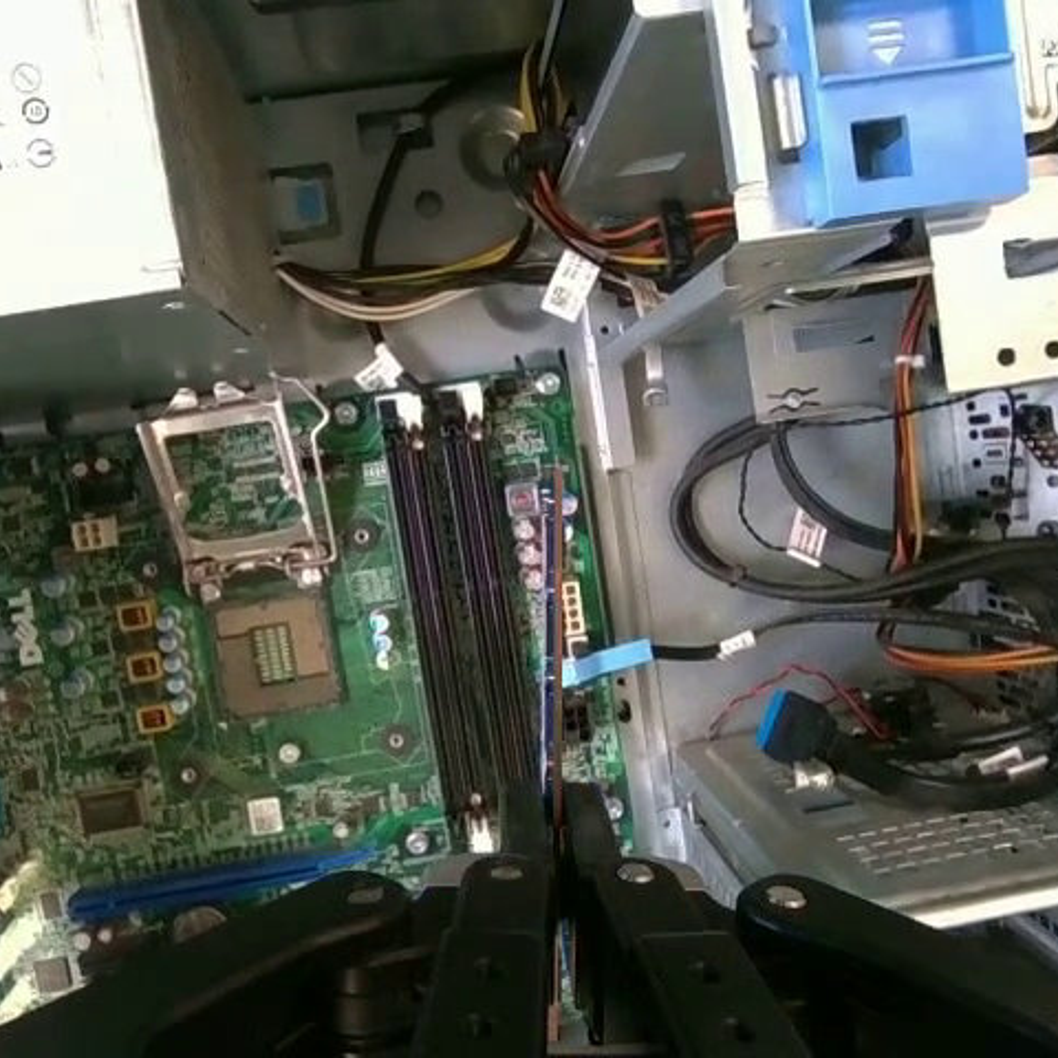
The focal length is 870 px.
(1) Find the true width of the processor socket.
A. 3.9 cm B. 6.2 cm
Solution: A
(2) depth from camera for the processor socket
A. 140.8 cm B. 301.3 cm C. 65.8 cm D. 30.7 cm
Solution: D
